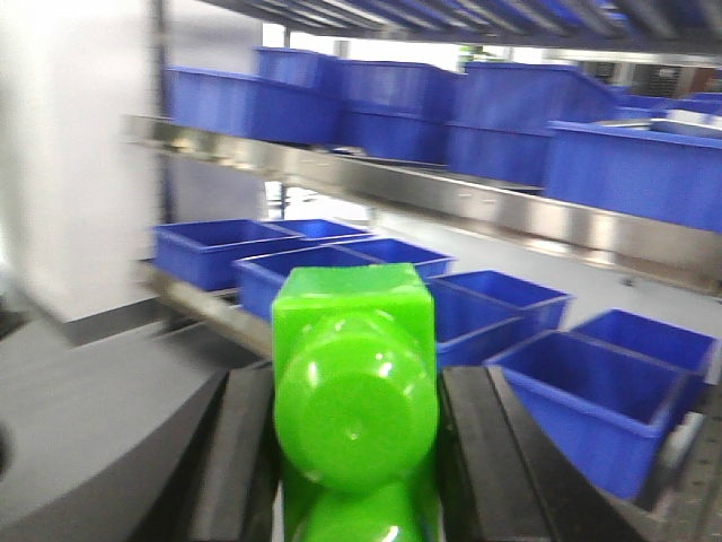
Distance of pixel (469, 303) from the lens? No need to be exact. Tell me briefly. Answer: I'd estimate 6 ft.
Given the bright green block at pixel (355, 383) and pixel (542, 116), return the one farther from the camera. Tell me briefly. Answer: Pixel (542, 116), I'd say.
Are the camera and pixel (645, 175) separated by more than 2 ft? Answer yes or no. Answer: Yes.
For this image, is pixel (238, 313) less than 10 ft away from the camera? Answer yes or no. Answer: Yes.
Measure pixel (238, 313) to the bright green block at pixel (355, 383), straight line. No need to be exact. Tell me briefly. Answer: That's roughly 6 ft.
